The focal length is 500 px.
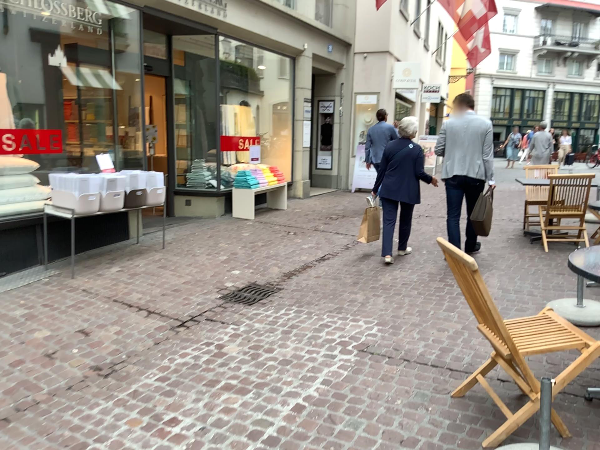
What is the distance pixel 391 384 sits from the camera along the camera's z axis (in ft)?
9.38

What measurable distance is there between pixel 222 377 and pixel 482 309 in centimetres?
160

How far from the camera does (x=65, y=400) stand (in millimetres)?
2896

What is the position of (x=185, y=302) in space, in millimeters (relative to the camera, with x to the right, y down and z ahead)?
(-967, 679, 4391)

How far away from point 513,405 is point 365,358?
0.92 m

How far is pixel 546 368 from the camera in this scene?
7.25 feet

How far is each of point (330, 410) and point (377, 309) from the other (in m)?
1.51

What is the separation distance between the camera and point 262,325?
151 inches

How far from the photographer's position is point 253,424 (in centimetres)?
255

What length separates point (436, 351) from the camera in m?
3.23

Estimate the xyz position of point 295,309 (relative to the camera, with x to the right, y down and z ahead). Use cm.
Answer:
(0, 70, 414)

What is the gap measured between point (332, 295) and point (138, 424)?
220 centimetres

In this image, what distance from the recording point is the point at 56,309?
168 inches

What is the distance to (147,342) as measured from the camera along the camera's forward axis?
3.66 meters

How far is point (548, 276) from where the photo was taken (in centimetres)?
461

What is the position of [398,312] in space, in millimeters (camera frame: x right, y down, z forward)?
(821, 687, 3961)

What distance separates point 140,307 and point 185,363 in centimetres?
123

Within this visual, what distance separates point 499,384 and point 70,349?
9.32ft
